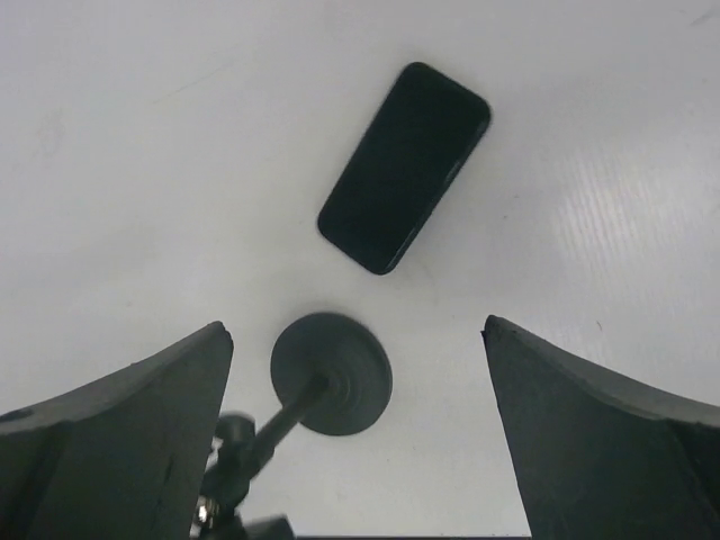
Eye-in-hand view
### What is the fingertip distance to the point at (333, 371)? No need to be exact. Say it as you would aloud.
twenty-three centimetres

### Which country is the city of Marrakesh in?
Morocco

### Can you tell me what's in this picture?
A dark rounded rectangular object that looks like a smartphone lies on a pale surface, near a dark stand with a round base, with two dark gripper fingers at the bottom corners.

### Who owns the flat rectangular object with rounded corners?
I can't tell from the photo.

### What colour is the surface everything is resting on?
Whitish grey

